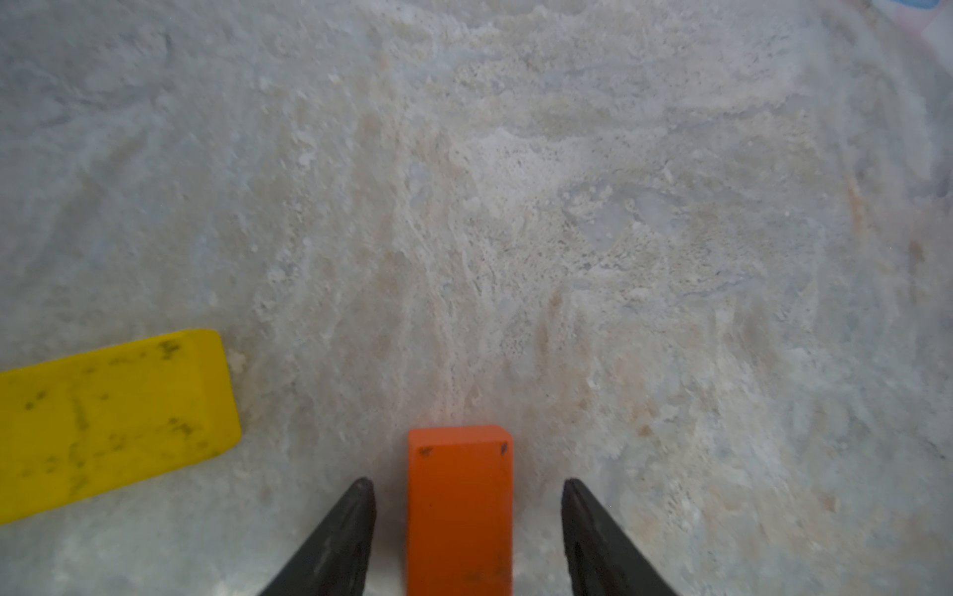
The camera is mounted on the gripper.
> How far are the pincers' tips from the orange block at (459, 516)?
0.7 cm
